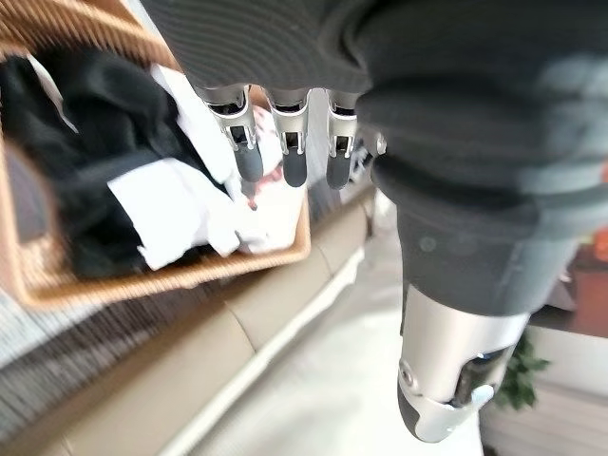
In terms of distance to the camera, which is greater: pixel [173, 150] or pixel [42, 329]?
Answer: pixel [42, 329]
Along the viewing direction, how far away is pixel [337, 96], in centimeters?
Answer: about 12.4 cm
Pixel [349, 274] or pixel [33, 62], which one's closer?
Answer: pixel [33, 62]
